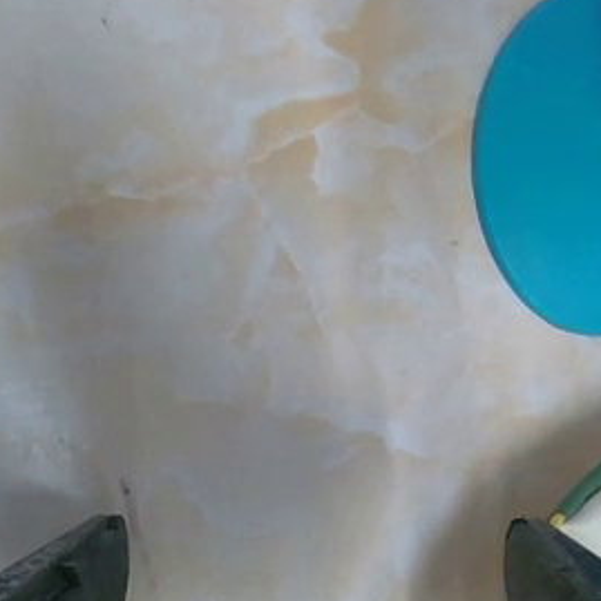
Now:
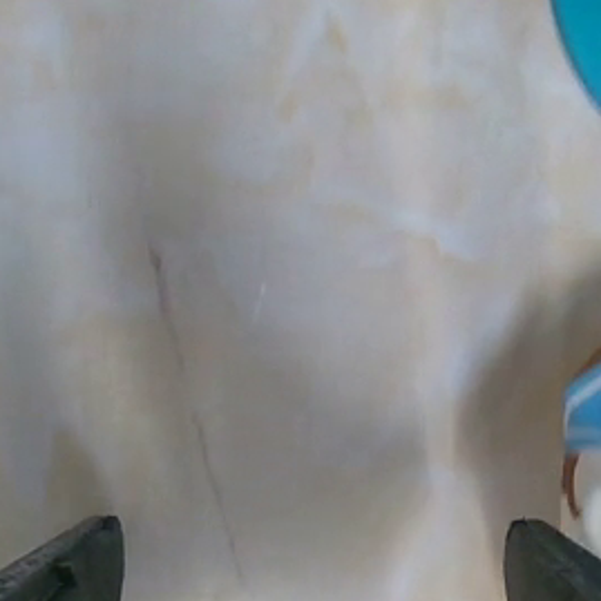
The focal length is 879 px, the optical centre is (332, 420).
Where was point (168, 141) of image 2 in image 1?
[134, 378]
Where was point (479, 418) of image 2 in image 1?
[428, 593]
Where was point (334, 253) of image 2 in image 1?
[291, 461]
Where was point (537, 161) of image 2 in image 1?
[472, 357]
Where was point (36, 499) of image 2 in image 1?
out of view
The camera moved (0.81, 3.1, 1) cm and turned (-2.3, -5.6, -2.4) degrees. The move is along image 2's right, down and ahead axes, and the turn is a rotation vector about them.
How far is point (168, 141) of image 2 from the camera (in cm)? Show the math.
In image 1: (134, 378)
Lens distortion: small
Corrected for the turn = (134, 378) rotated by (2.3, 5.6, 2.4) degrees = (225, 337)
Disparity in y = 337 - 141 = 196 px
Pixels from centre = 337 - 420 = -83 px
Depth = (focal length · move down - pixels from centre · move ahead) / disparity = (879 · 3.1 - (-83) · 1) / 196 = (2724.9 - (-83)) / 196 = 2807.9 / 196 = 14.3 cm
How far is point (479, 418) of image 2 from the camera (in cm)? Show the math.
In image 1: (428, 593)
Lens distortion: small
Corrected for the turn = (428, 593) rotated by (2.3, 5.6, 2.4) degrees = (508, 565)
Disparity in y = 565 - 418 = 147 px
Pixels from centre = 565 - 420 = 145 px
Depth = (focal length · move down - pixels from centre · move ahead) / disparity = (879 · 3.1 - 145 · 1) / 147 = (2724.9 - 145) / 147 = 2579.9 / 147 = 17.6 cm
